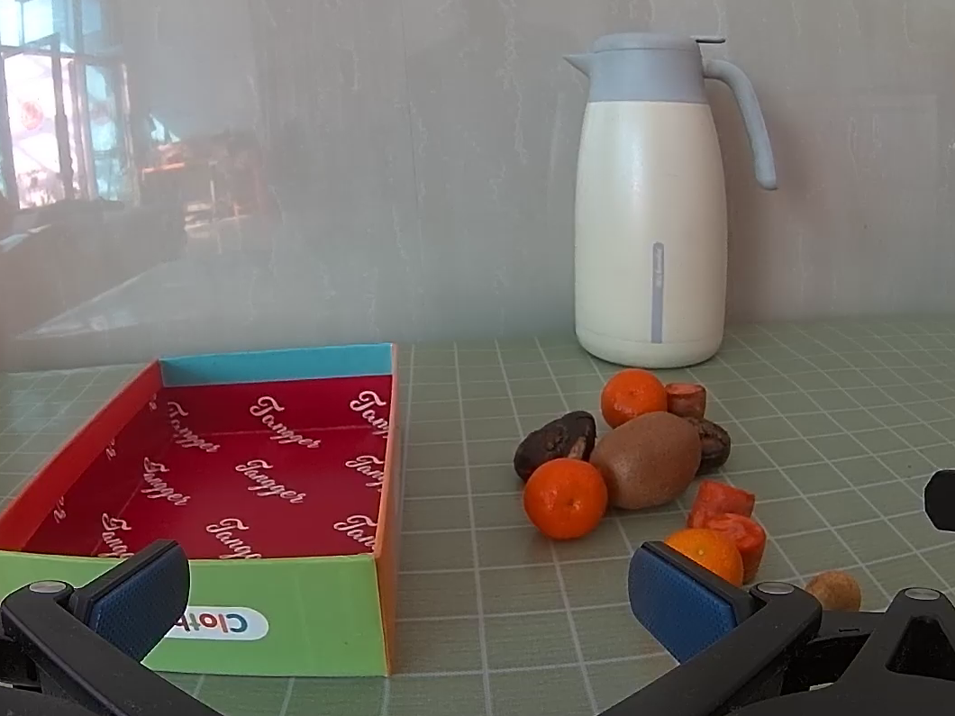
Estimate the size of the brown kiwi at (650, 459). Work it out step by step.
Real size ≈ 4.5 cm
Opposite edges: (631, 418), (670, 501)
Apparent size = √((670 - 631)² + (501 - 418)²) = 92 px
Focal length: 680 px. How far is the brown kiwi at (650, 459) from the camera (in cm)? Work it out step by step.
Distance = focal length · real size / apparent size = 680 · 4.5 / 92 = 33.3 cm
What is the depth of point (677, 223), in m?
0.456
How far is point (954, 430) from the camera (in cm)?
34.8
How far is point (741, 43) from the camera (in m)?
0.515
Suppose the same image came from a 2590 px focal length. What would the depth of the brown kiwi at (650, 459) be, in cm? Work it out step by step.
Distance = focal length · real size / apparent size = 2590 · 4.5 / 92 = 126.7 cm
